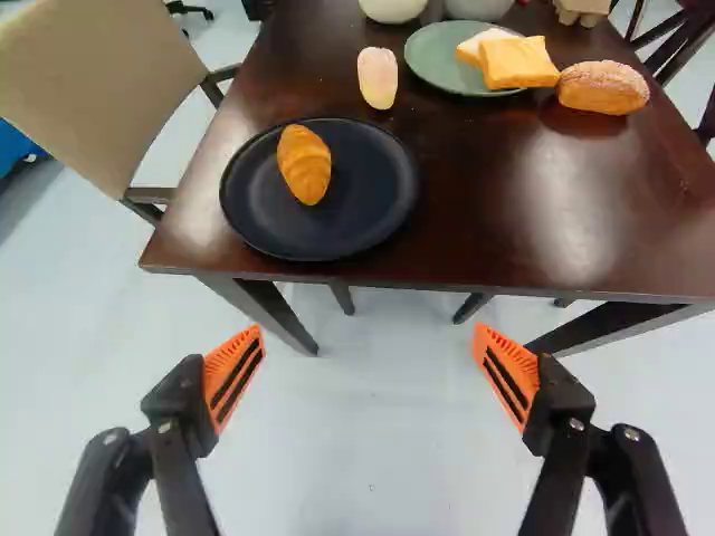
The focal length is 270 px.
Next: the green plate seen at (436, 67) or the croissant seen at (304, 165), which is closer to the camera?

The croissant, it seems.

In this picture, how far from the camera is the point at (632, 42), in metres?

Close to 0.681 m.

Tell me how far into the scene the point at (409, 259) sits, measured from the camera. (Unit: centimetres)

30.4 cm from the camera.

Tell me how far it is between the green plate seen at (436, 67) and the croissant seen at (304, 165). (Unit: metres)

I'd say 0.347 m.

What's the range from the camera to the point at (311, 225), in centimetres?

I'd say 32.2 cm.

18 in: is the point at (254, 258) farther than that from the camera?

nope

